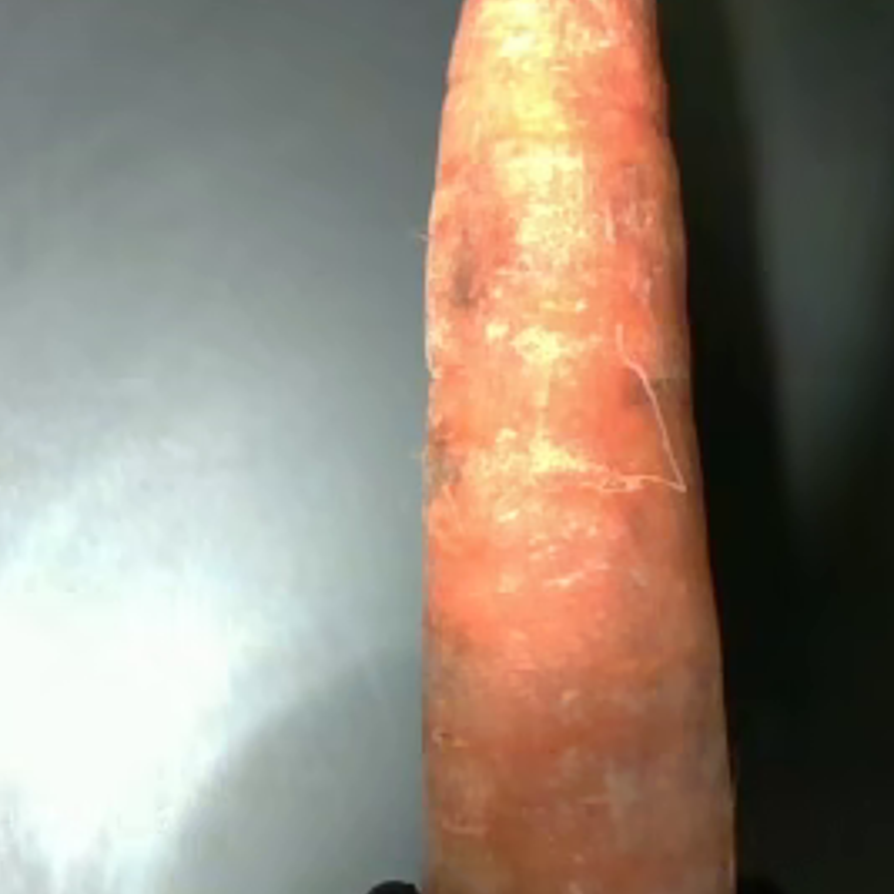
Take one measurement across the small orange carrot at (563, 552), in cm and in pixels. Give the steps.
Physical size ≈ 2.1 cm
Endpoints: (426, 552), (708, 552)
Size in the image = 708 - 426 = 282 px
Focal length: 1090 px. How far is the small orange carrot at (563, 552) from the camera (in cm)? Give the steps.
Depth = focal length × physical size / size in the image = 1090 × 2.1 / 282 = 8.1 cm
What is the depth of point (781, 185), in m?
0.101
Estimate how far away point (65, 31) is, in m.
0.097
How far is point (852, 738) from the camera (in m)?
0.113
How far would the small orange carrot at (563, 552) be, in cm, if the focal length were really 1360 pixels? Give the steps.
Depth = focal length × physical size / size in the image = 1360 × 2.1 / 282 = 10.1 cm
